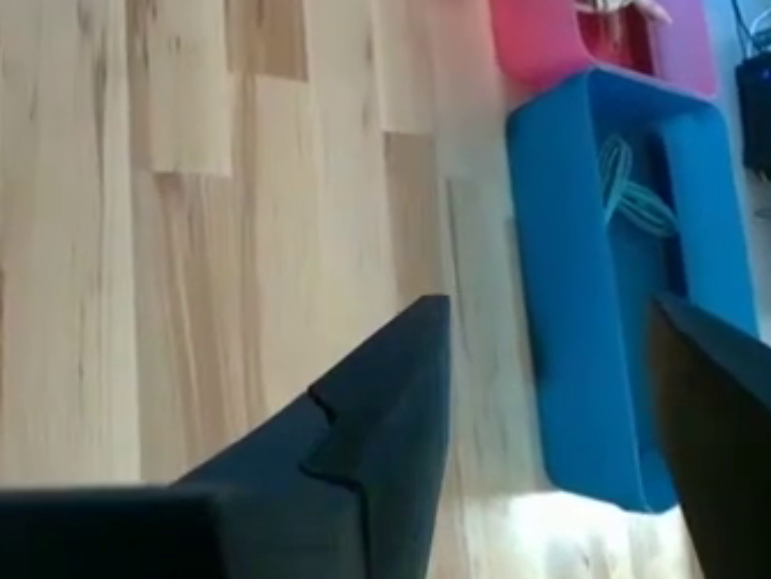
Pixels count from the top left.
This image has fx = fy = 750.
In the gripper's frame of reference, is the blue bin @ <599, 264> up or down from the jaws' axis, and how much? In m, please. You'd move 0.127 metres down.
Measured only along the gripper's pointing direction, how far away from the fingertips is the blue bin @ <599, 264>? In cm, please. That'd be 28.1 centimetres.
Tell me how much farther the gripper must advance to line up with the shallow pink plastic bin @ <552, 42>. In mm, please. About 355 millimetres.
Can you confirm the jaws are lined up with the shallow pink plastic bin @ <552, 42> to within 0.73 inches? No.
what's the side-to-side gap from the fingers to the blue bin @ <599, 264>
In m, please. For the blue bin @ <599, 264>: 0.050 metres right.
